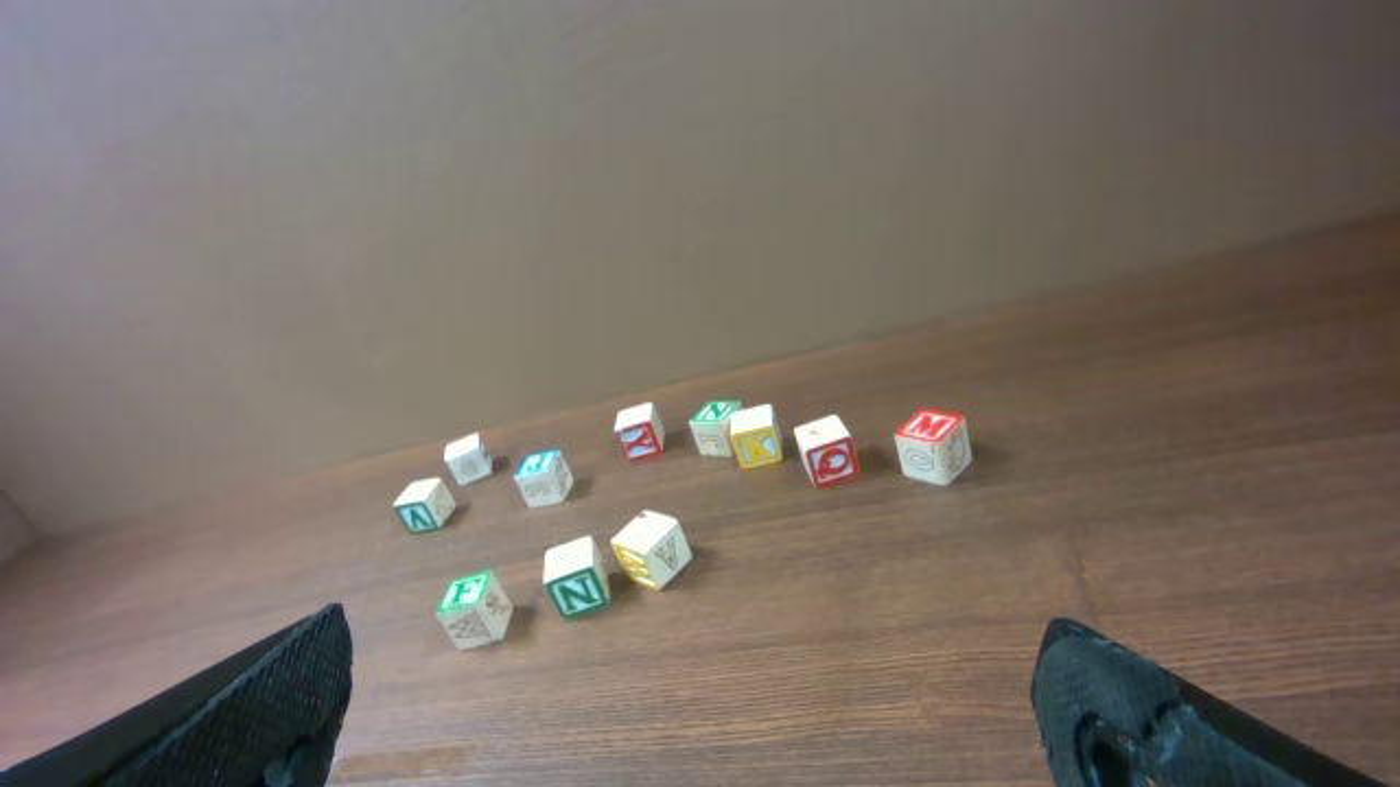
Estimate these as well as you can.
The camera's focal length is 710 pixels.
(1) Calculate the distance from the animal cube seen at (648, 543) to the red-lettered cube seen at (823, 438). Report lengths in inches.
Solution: About 4.9 in.
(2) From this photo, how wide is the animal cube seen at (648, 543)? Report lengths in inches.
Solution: About 1.6 in.
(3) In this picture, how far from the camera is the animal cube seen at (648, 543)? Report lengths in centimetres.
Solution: About 40.0 cm.
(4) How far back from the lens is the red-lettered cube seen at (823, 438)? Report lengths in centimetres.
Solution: About 43.8 cm.
